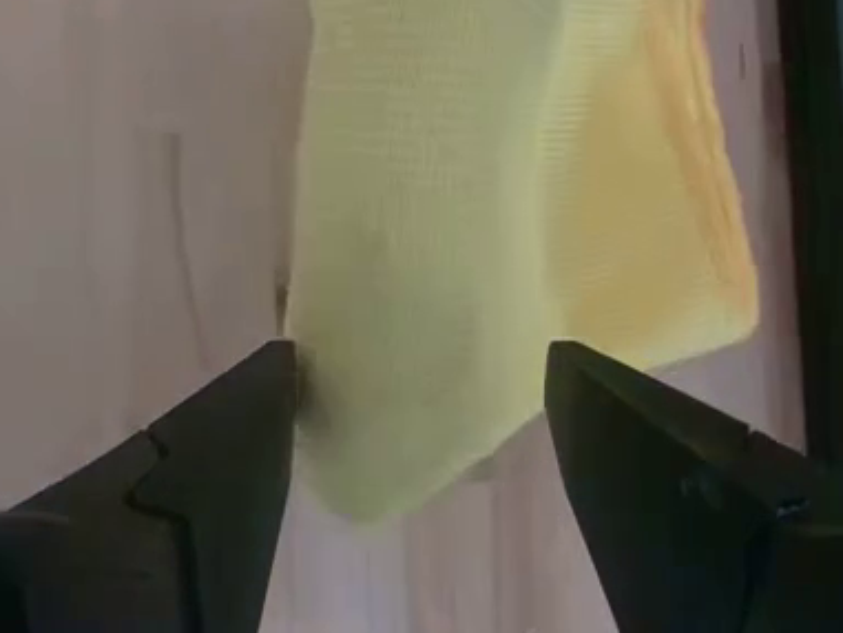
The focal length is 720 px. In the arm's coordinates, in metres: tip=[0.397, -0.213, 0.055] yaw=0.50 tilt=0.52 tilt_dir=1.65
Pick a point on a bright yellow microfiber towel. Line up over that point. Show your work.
Bright yellow microfiber towel: at (576, 171)
Going straight down, the gripper lands at: (335, 348)
Gap right in the image ≈ 0.052 m
Gap up in the image ≈ 0.041 m
Image right, in the arm's axes = (cos(yaw), sin(yaw)) = (cos(0.50), sin(0.50)) = (0.878, 0.479)
Image up, in the arm's axes = (-sin(yaw), cos(yaw)) = (-0.479, 0.878)
Move = gap right × image right + gap up × image up = 0.052 × (0.878, 0.479) + 0.041 × (-0.479, 0.878) = (0.026, 0.061) m
Goal = tip + move = (0.397, -0.213) + (0.026, 0.061) = (0.423, -0.152) m
Distance to move = √(0.026² + 0.061²) = 0.066 m
Lined up to begin with (within 0.02 m)? 0.066 ≥ 0.02, so no
